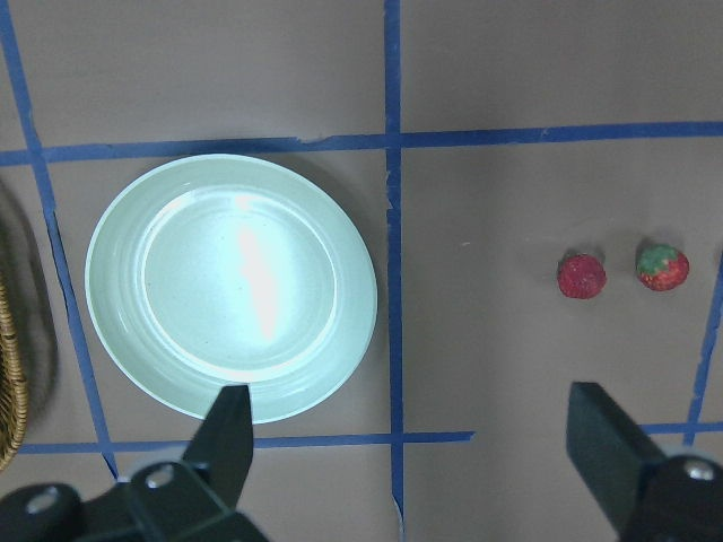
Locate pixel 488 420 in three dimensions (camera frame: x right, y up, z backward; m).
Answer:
(0.094, -0.120, -0.422)

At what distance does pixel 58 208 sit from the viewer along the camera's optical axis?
0.362 metres

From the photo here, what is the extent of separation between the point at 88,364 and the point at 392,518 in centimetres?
28.0

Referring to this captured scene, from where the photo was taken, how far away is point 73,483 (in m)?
0.443

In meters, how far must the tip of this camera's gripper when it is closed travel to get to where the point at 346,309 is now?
0.219

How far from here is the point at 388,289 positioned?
0.383m

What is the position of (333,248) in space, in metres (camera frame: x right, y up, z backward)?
(-0.025, 0.014, -0.361)

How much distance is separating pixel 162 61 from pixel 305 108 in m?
0.093

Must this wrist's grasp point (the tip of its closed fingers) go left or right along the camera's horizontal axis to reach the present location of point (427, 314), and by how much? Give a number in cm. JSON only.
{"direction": "right", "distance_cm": 3.1}

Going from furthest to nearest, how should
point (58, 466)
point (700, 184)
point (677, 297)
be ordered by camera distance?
point (58, 466)
point (677, 297)
point (700, 184)

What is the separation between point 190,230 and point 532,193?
235mm

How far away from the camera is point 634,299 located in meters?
0.387

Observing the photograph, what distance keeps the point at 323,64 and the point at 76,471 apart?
382 millimetres

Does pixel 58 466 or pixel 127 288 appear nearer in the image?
pixel 127 288

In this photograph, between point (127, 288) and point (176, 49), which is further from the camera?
point (127, 288)

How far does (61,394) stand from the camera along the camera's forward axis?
1.354 feet

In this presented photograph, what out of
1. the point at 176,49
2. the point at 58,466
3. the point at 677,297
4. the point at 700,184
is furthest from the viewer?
the point at 58,466

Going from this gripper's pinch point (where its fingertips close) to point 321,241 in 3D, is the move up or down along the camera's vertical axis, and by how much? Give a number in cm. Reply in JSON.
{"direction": "up", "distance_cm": 5.8}

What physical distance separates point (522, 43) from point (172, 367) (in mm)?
328

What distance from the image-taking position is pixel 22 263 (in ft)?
1.232

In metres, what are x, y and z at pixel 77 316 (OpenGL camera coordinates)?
(-0.217, -0.035, -0.390)

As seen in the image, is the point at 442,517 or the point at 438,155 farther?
the point at 442,517

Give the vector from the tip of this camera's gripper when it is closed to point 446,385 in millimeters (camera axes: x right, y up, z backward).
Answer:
(48, -51, -252)

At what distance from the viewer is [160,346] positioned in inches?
15.23

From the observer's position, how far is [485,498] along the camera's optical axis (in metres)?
0.449

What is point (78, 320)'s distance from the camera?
1.280 feet

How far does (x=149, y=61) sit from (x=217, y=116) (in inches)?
2.03
